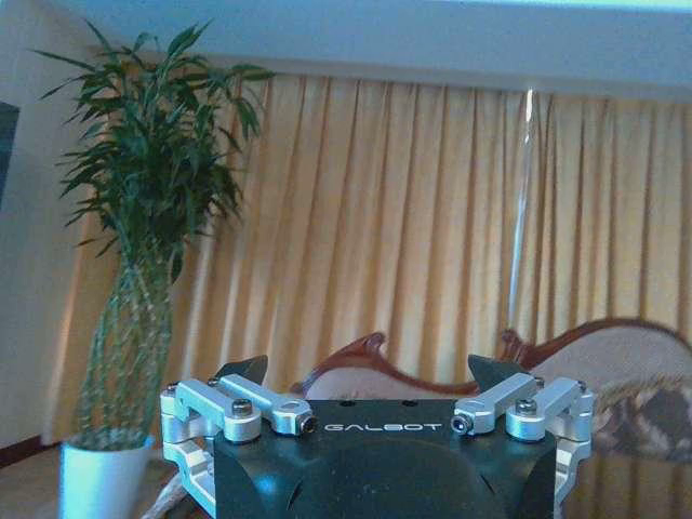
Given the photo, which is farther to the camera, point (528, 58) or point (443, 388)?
point (528, 58)

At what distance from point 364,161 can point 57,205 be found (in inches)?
67.25

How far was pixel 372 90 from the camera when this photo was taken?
8.321 ft

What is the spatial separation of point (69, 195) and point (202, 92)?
989mm

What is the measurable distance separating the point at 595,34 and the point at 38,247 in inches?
112.70

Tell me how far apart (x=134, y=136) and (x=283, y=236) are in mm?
970

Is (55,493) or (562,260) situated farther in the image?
(562,260)

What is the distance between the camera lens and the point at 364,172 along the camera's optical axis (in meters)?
2.473

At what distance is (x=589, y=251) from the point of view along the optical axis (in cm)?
236.1

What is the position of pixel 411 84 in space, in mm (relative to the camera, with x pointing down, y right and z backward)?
(-1069, 379, -2524)

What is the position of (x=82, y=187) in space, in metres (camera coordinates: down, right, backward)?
(-0.445, -1.532, -2.441)

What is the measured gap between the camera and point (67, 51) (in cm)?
221.7

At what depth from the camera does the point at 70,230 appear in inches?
93.58

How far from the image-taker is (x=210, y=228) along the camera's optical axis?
7.929ft

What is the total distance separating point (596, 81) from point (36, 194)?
2.978 m

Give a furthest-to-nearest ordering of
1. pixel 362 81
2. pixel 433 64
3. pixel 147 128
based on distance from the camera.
1. pixel 362 81
2. pixel 433 64
3. pixel 147 128

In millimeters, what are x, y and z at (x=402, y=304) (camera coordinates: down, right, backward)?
(221, 305, -2364)

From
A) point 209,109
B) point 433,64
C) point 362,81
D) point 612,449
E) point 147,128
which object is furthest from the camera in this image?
point 362,81

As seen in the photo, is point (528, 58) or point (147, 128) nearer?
point (147, 128)

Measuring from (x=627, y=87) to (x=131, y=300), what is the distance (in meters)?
2.697

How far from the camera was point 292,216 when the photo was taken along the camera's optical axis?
2471mm

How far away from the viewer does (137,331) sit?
5.842 ft

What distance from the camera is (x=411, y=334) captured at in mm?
2339
